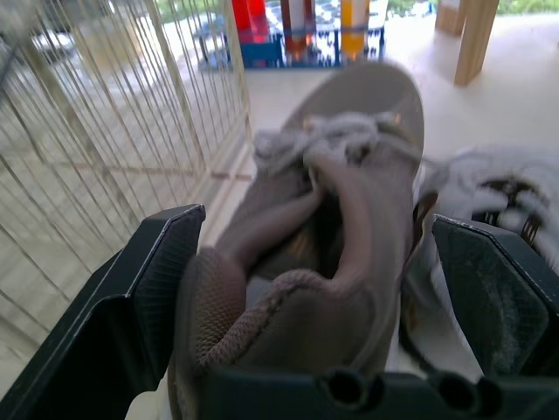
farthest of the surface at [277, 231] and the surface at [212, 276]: the surface at [277, 231]
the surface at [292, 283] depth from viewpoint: 7 cm
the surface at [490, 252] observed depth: 8 cm
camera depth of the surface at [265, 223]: 10 cm
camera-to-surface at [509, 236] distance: 8 cm
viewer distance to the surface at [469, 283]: 8 cm
